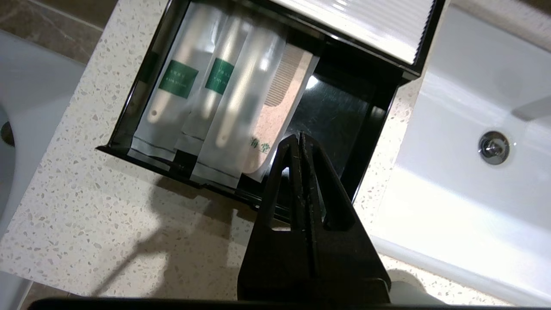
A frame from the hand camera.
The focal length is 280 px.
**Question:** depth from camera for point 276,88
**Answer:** 26 cm.

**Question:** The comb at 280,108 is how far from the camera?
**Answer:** 26 cm.

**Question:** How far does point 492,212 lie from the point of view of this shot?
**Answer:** 47 cm.

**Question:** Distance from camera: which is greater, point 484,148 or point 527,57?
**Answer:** Point 484,148.

